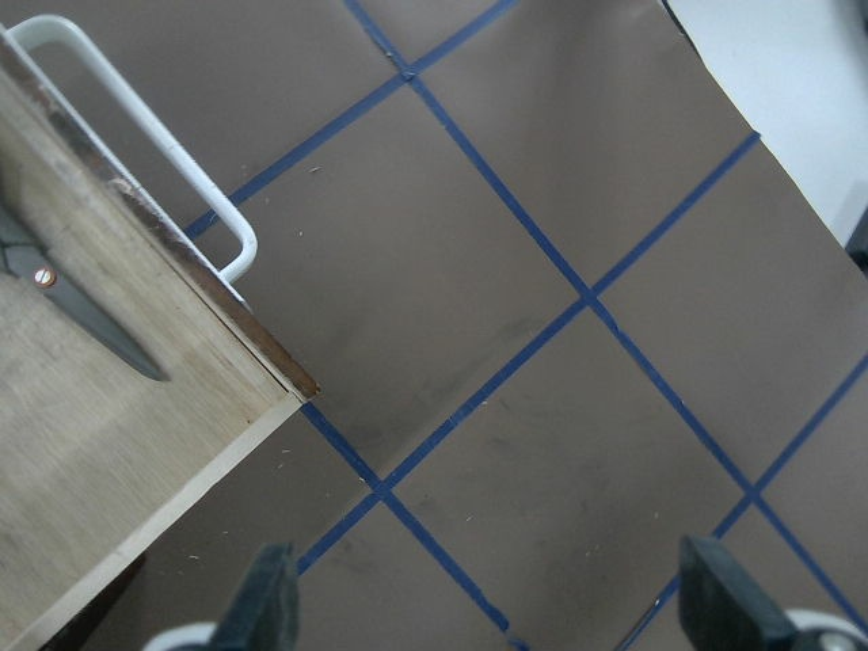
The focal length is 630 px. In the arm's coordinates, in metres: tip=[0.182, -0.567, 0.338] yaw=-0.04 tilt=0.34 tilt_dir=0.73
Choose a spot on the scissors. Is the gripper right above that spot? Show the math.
Scissors: pixel (22, 257)
Spot straight below the gripper: (351, 459)
Error right in the image ≈ -0.186 m
Error up in the image ≈ 0.121 m
Image right, in the arm's axes = (cos(yaw), sin(yaw)) = (cos(-0.04), sin(-0.04)) = (0.999, -0.040)
Image up, in the arm's axes = (-sin(yaw), cos(yaw)) = (0.040, 0.999)
Move = error right · image right + error up · image up = -0.186 · (0.999, -0.040) + 0.121 · (0.040, 0.999) = (-0.181, 0.128) m
Goal = tip + move = (0.182, -0.567) + (-0.181, 0.128) = (0.001, -0.439) m
Length of the move = √((-0.181)² + 0.128²) = 0.222 m
Lined up (within 0.02 m)? 0.222 ≥ 0.02, so no
